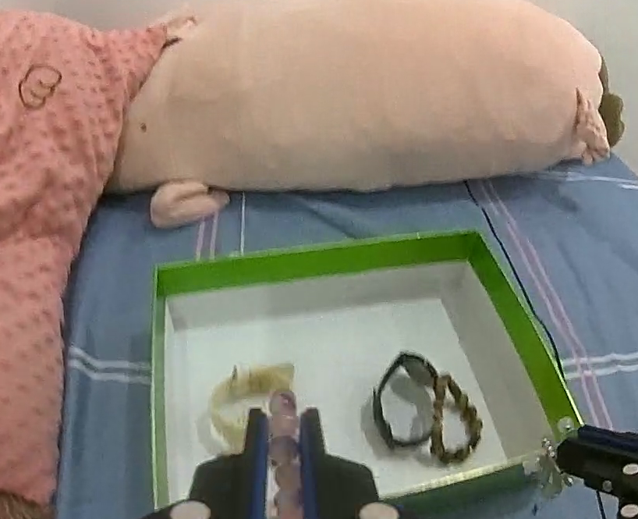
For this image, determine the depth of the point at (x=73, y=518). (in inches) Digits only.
10.9
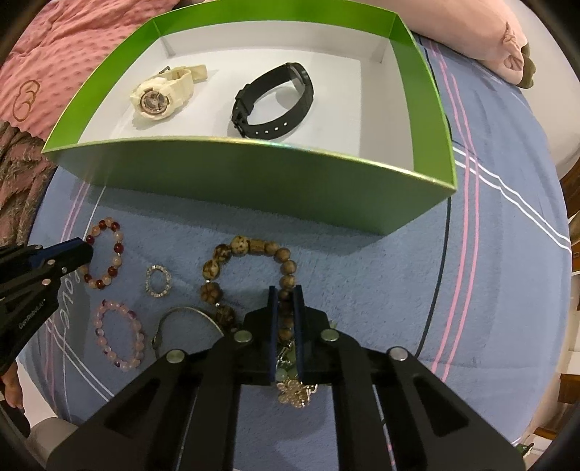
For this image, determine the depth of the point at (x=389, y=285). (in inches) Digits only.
5.1
